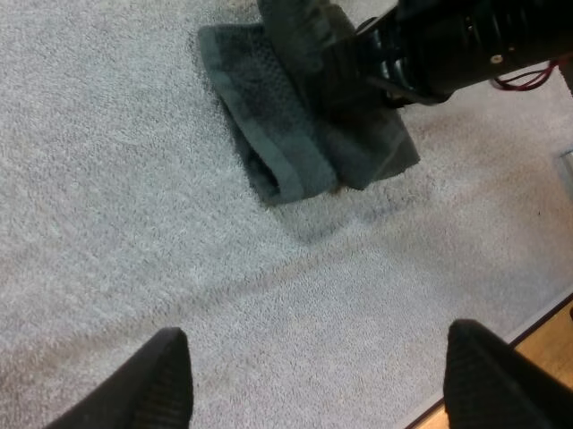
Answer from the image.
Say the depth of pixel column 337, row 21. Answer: 369 mm
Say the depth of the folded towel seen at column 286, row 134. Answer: 385 mm
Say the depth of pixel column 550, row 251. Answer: 519 mm
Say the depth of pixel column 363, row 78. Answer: 315 mm
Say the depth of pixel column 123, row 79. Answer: 354 mm
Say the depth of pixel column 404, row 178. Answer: 451 mm
